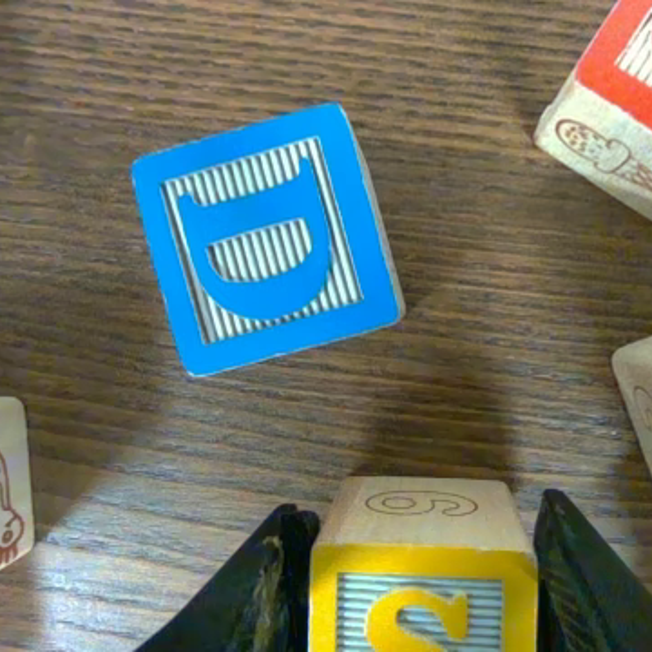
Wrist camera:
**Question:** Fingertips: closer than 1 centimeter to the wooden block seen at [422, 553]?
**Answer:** No.

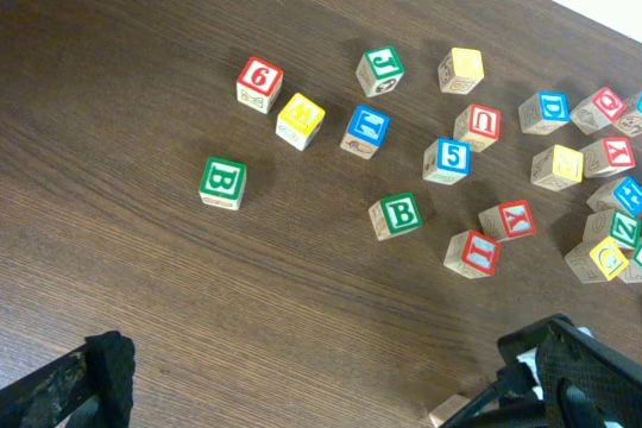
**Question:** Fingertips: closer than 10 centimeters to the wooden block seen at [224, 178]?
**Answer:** No.

